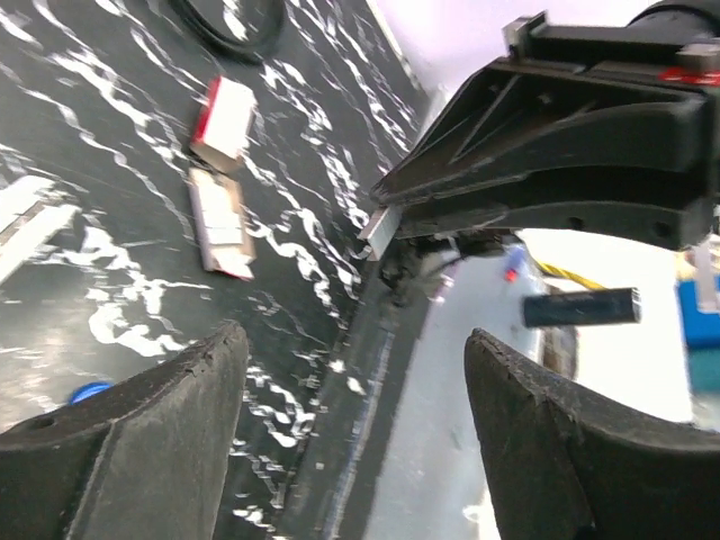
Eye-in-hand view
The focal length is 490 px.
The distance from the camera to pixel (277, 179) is 454 mm.
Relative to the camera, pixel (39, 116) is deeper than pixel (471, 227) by 81 mm.
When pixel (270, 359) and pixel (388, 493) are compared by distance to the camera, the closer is pixel (270, 359).
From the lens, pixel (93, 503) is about 65 mm away.
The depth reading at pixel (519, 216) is 203 mm.
